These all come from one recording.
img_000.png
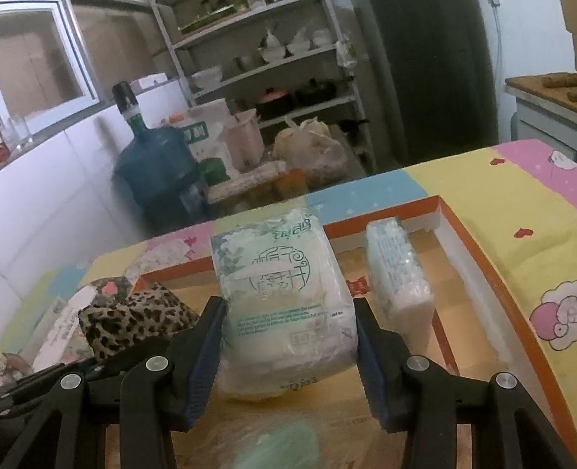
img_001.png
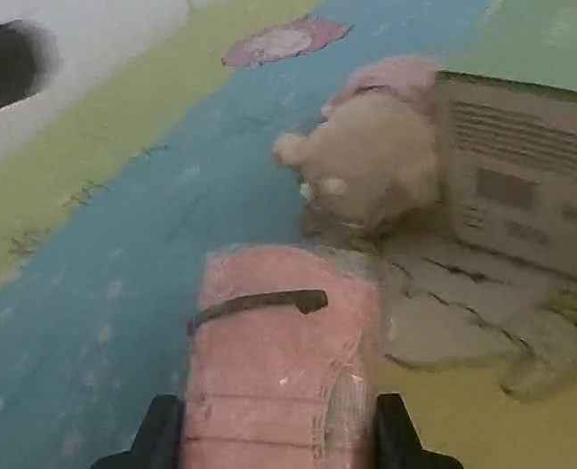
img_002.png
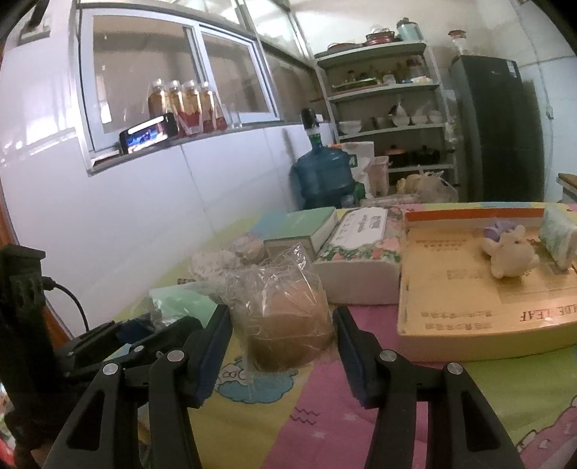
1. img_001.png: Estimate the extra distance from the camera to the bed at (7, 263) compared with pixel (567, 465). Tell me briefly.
118 millimeters farther.
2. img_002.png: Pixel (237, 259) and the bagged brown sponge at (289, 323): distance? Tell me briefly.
Somewhere around 210 millimeters.
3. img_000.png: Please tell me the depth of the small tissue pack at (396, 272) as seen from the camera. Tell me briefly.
Depth: 155 millimeters.
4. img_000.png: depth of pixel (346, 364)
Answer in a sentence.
The depth is 100 millimeters.
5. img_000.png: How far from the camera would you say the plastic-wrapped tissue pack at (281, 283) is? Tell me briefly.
Estimated at 114 millimeters.
